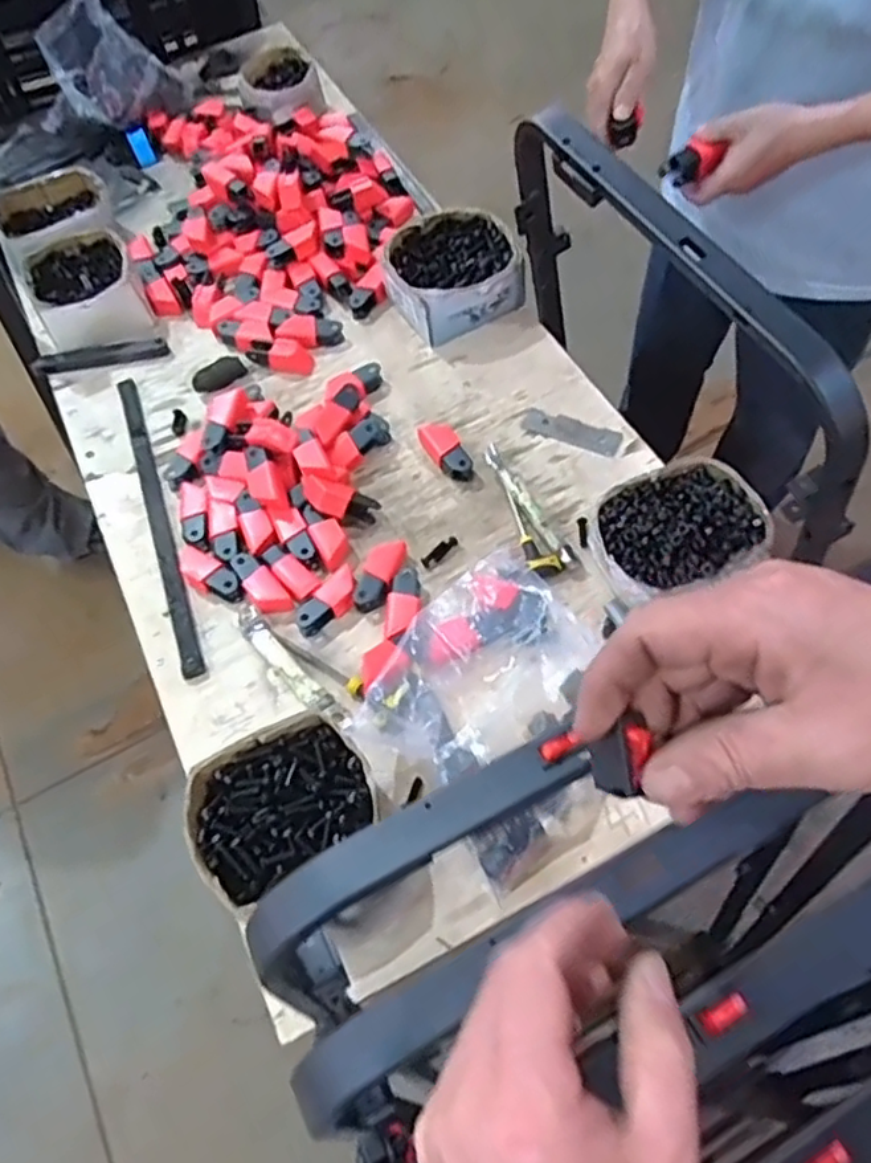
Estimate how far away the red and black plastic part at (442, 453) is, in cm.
93.9
